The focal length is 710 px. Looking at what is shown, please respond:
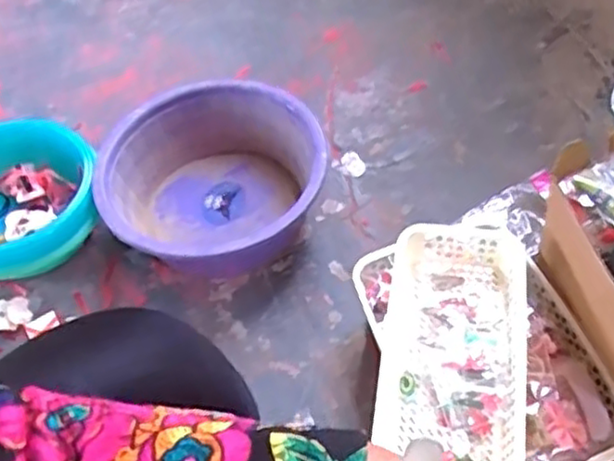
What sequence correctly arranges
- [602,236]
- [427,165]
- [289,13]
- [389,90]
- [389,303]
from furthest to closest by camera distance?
[289,13], [389,90], [427,165], [389,303], [602,236]

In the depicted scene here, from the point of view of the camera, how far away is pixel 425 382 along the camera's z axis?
0.682 metres

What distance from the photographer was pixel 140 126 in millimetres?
962

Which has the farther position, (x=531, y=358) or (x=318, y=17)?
(x=318, y=17)

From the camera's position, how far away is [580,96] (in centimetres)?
106.3

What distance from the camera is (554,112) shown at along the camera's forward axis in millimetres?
1045

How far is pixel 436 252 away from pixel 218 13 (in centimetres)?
67.9

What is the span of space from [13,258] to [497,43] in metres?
0.789

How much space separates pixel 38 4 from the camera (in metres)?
1.407

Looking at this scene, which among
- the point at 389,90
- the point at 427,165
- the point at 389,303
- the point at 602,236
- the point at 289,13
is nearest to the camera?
the point at 602,236

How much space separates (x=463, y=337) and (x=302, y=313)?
0.800ft

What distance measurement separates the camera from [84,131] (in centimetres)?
117.4

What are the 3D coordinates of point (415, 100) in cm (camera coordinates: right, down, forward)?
(16.4, -19.5, 107.0)

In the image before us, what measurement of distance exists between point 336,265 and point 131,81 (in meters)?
0.505

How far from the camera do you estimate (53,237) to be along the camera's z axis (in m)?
0.886

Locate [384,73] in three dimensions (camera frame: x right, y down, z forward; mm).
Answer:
(124, -251, 1137)

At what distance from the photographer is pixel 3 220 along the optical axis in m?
0.979

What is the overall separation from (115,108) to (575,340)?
2.608 ft

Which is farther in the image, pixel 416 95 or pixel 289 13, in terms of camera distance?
pixel 289 13

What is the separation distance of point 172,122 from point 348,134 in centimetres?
25.6

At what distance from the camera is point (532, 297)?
0.771 metres

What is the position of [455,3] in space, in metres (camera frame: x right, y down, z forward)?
(0.249, -0.381, 1.191)

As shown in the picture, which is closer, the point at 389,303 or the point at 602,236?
the point at 602,236
